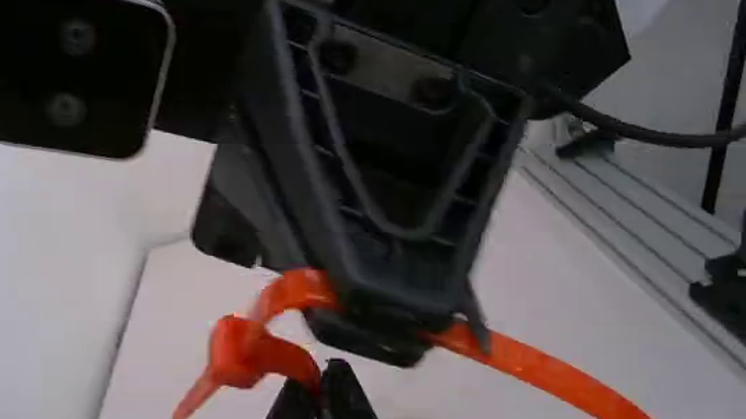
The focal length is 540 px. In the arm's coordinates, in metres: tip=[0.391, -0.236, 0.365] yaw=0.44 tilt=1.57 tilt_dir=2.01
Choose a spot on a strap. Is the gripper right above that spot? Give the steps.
Strap: at (252, 354)
Where the gripper would land: (320, 389)
Offset right in the picture ≈ -0.005 m
Offset up in the picture ≈ -0.010 m (measured parallel to the ground, though from here the point appears above the landing spot)
Picture right, in the arm's axes = (cos(yaw), sin(yaw)) = (cos(0.44), sin(0.44)) = (0.905, 0.426)
Picture up, in the arm's axes = (-sin(yaw), cos(yaw)) = (-0.426, 0.905)
Move = offset right · picture right + offset up · picture up = -0.005 · (0.905, 0.426) + (-0.010) · (-0.426, 0.905) = (0.000, -0.011) m
Target = tip + move = (0.391, -0.236) + (0.000, -0.011) = (0.391, -0.247) m
Distance to move = √(0.000² + (-0.011)²) = 0.011 m
Lined up (within 0.02 m)? 0.011 < 0.02, so yes
